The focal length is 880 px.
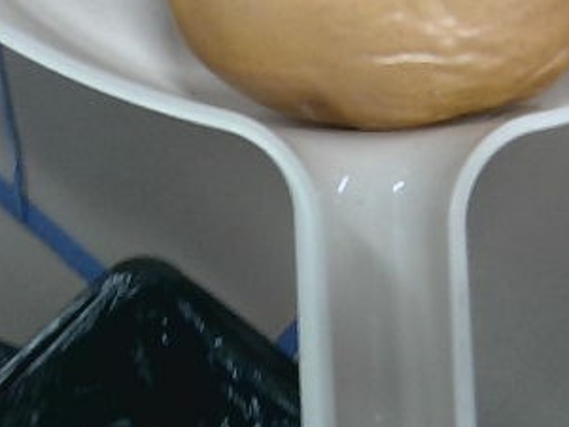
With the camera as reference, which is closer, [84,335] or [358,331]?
[358,331]

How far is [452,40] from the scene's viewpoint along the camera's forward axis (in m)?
0.179

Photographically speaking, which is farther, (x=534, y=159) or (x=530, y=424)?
(x=534, y=159)

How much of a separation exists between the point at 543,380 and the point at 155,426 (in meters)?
0.176

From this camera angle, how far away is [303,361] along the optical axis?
0.142 metres

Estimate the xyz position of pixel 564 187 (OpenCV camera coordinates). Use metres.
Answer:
(0.123, -0.011, 0.382)

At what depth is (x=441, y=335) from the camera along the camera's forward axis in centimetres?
14.2

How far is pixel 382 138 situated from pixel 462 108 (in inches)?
1.21

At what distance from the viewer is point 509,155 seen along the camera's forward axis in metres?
0.386

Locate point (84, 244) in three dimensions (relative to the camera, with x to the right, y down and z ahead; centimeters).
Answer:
(-8.3, 1.3, 36.8)

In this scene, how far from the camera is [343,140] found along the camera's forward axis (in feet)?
0.525

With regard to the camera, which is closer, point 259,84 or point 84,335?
point 259,84

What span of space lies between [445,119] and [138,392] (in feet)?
0.407

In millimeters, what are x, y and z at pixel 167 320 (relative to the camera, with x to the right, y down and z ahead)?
(-35, 32, 260)

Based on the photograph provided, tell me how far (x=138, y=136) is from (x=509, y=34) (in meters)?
0.233

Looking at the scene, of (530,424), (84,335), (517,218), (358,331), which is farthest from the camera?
(517,218)

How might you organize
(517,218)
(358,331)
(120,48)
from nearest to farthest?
(358,331), (120,48), (517,218)

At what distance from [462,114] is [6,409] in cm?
15.4

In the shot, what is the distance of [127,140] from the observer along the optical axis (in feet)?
1.261

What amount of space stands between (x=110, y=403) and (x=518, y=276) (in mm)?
192

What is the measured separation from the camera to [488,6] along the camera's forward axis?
178 mm

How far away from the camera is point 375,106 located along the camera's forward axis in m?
0.185

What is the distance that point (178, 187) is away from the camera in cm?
37.8
